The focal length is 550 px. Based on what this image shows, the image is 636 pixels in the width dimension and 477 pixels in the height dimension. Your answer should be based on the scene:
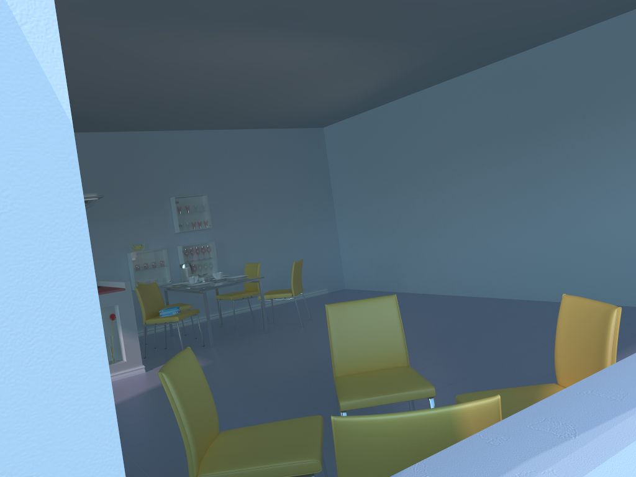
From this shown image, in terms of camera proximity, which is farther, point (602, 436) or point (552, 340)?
point (552, 340)

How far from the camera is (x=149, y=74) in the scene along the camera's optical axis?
4615mm

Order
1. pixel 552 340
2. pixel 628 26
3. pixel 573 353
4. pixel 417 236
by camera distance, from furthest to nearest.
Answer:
pixel 417 236, pixel 628 26, pixel 552 340, pixel 573 353

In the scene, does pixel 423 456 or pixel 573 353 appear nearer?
pixel 423 456

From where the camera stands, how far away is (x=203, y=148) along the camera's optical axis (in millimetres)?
7303

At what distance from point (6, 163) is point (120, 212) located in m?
6.66

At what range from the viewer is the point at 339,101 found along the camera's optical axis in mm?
6697

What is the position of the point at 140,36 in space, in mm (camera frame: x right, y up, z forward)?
(-1210, 1371, 3746)

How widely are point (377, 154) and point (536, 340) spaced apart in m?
3.91

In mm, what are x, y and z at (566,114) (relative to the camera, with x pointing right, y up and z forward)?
(2320, 1159, 5150)

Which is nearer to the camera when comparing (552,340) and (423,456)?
(423,456)

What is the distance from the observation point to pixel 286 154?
803 centimetres

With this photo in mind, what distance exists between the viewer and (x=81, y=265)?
392 mm

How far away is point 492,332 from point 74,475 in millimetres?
4459

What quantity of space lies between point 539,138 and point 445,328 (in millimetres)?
2112

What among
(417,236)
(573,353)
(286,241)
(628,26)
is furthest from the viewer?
(286,241)

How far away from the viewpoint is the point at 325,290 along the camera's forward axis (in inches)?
326

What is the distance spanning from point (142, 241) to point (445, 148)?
150 inches

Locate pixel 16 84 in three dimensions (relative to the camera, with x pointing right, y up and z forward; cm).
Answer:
(-21, 10, 37)

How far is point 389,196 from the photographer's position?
24.0 feet

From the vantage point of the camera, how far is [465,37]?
4783 mm

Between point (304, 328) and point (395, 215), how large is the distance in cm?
227

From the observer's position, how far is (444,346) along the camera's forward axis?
4.28 m
